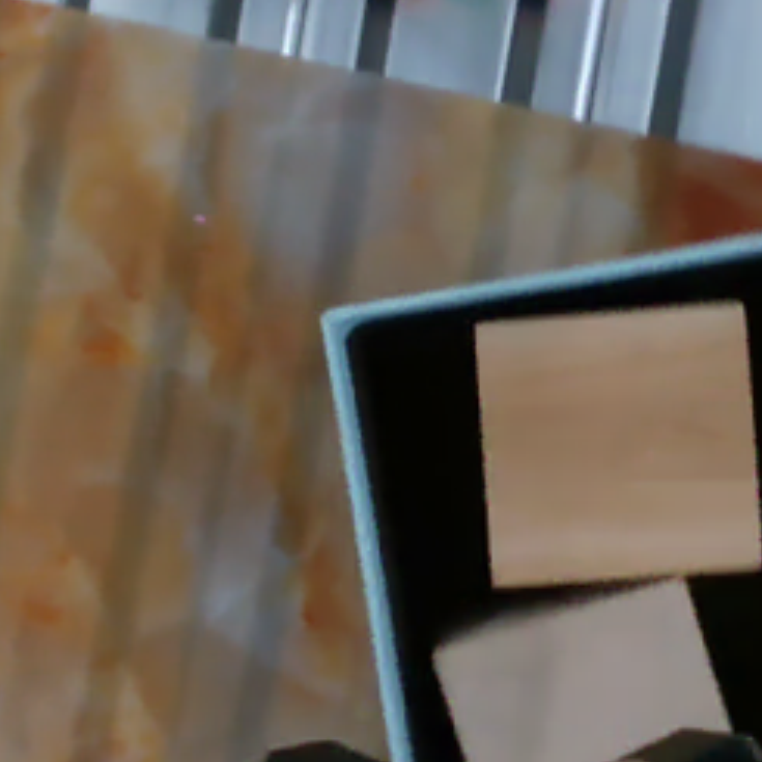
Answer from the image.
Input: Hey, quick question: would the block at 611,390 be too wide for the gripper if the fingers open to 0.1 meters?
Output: no
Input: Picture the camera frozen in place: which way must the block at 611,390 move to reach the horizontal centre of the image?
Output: left
